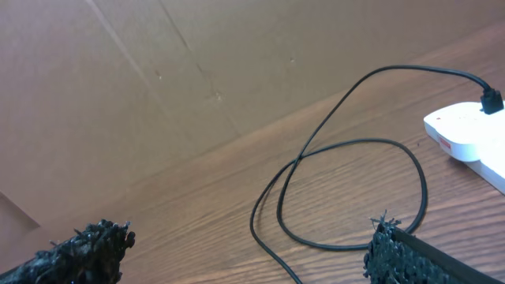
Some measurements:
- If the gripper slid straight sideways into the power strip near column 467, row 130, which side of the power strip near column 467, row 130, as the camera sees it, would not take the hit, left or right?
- Right.
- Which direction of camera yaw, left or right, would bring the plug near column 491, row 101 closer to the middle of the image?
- Right.
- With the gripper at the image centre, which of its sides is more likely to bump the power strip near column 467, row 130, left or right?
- Right.
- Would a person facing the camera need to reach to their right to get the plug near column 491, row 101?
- No.
